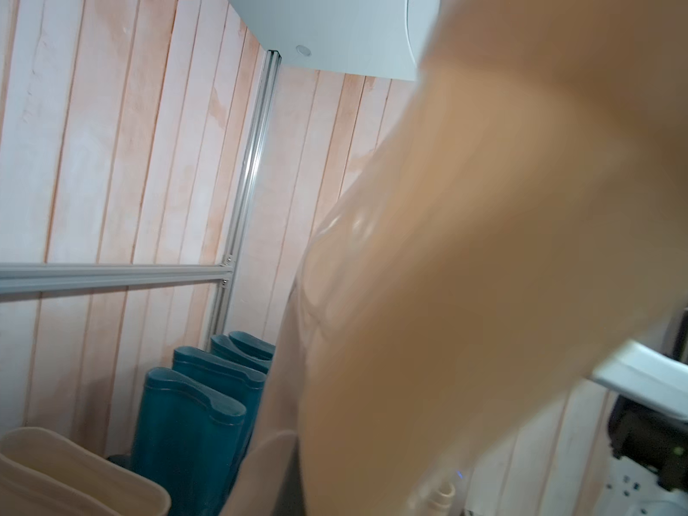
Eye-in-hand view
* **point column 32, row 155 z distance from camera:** 13.8 inches
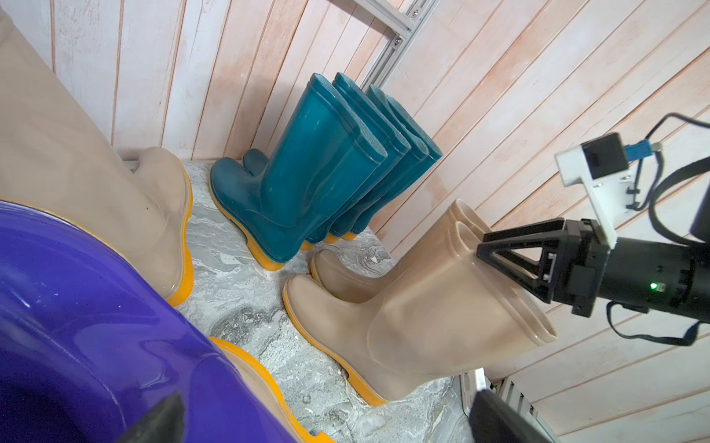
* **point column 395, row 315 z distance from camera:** 15.3 inches
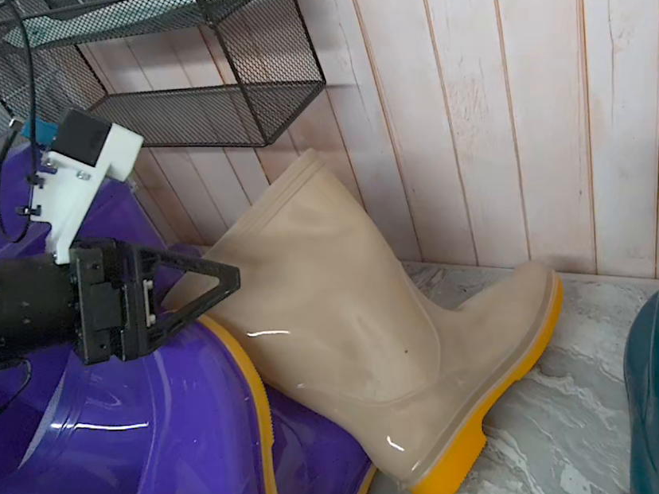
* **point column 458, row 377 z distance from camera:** 17.3 inches
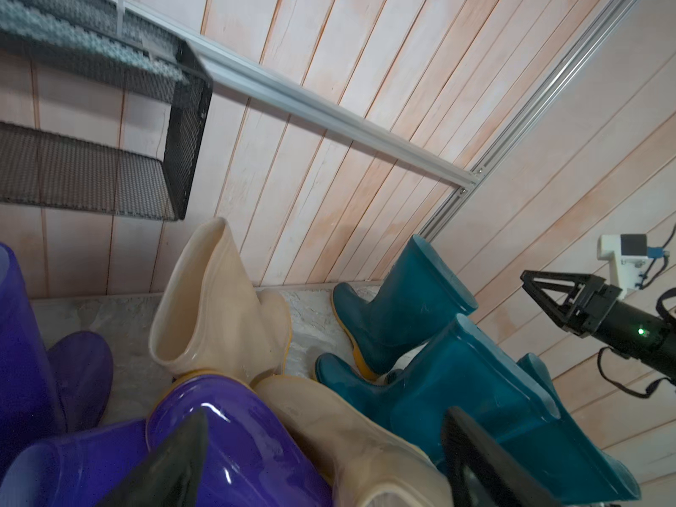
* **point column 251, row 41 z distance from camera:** 13.6 inches
